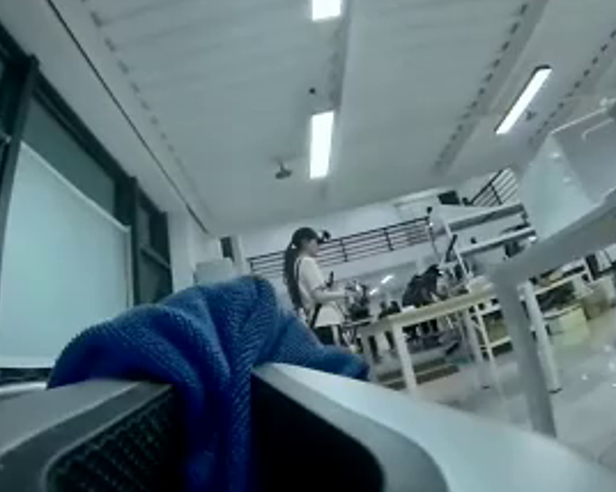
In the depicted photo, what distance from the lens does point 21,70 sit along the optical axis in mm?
1457

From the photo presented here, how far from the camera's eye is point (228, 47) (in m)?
2.307

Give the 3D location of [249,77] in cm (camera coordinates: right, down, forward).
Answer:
(-45.2, -141.6, 266.9)

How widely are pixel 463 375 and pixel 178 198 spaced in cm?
367.5

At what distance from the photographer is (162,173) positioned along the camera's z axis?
3187 mm

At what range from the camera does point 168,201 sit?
3724 millimetres

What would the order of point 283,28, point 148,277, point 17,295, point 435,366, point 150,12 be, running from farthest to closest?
1. point 435,366
2. point 148,277
3. point 283,28
4. point 150,12
5. point 17,295

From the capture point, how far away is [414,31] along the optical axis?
2.662 m

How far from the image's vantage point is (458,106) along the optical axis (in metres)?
3.938

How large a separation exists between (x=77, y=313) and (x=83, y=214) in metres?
0.737

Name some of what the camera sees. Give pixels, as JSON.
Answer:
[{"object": "cloth", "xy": [191, 412]}]

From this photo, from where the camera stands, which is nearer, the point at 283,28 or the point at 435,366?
the point at 283,28

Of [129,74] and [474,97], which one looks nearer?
[129,74]

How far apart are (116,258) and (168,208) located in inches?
54.89

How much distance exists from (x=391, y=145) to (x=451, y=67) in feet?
4.307

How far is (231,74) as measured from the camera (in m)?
2.578

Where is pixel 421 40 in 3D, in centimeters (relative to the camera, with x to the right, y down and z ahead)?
(108.1, -176.5, 278.1)

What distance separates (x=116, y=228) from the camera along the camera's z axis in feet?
8.765
